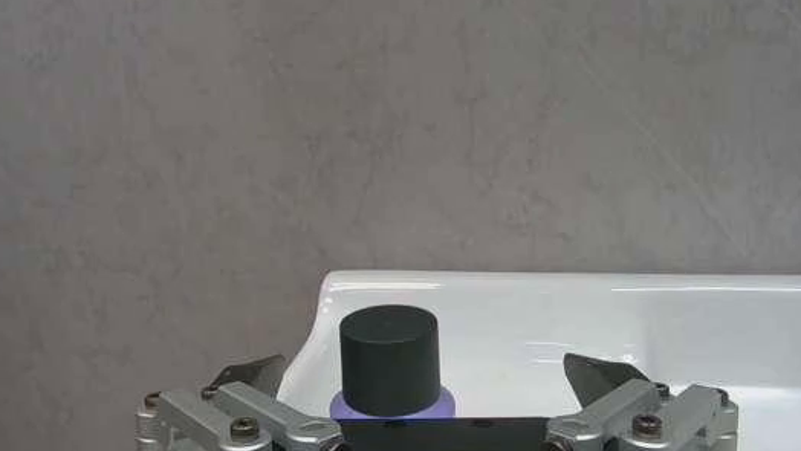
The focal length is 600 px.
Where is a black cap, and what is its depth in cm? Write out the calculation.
Position in the image: (389, 341)
Edges: (341, 363), (437, 359)
Size in pixels = √((437 − 341)² + (363 − 359)²) = 96 px
Actual size ≈ 3.1 cm
Depth = focal length × actual size ÷ size in pixels = 600 × 3.1 ÷ 96 = 19.4 cm
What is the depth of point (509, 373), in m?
0.373
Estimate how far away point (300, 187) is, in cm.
42.9
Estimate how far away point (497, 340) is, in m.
0.387
